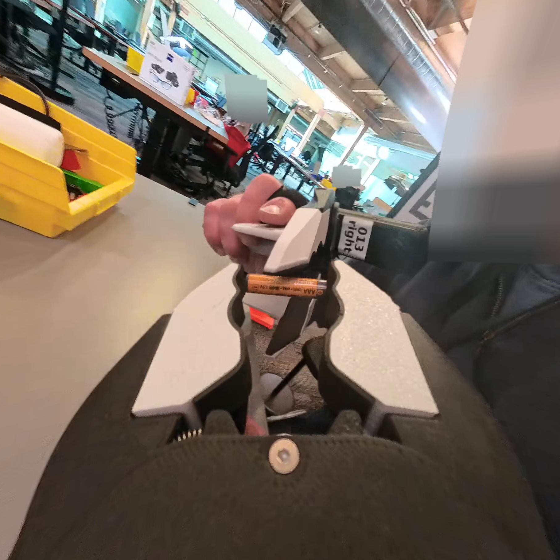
Which is closest to the camera between the point at (458, 406) and the point at (430, 118)?
=> the point at (458, 406)
In three-dimensional space, how far apart are the point at (303, 535) and the point at (139, 24)? Answer in m. A rough figure will do.
=> Just about 7.5 metres.
For the point at (303, 535) and the point at (184, 107), whose distance to the camera is larger?
=> It would be the point at (184, 107).
What distance separates the point at (139, 24) from the camera? Answer in m. A rough figure will do.
=> 5.0 metres from the camera.
Looking at this photo, what's the depth of the point at (422, 15)? Answer in m. A rough figure will do.
=> 3.2 metres.
Roughly how far is the point at (458, 406) from the point at (184, 107) in the actual scene? Answer in m. A rough figure will do.
=> I'd say 2.0 metres.
the camera and the point at (336, 327) more than 0.2 metres apart? Yes or no?
=> no
